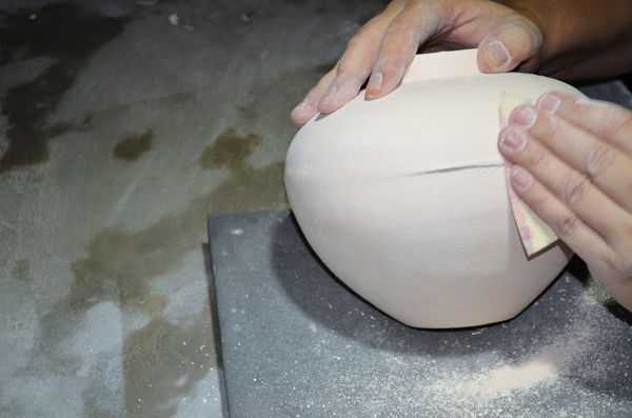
What distance is the pale clay vase from the camera at? In cm, please.
=> 48 centimetres.
What is the distance between the sandpaper piece @ (519, 209) and the pale clay vase @ (422, 197), measured point to point? In cm, please.
=> 5 centimetres.
Tell me how far into the scene the sandpaper piece @ (519, 209) sits, measured from the camera. In cm, please.
=> 48 centimetres.
Does the pale clay vase surpass 9 centimetres in width?
=> Yes.
What length does the sandpaper piece @ (519, 209) have? In cm, please.
=> 8 centimetres.
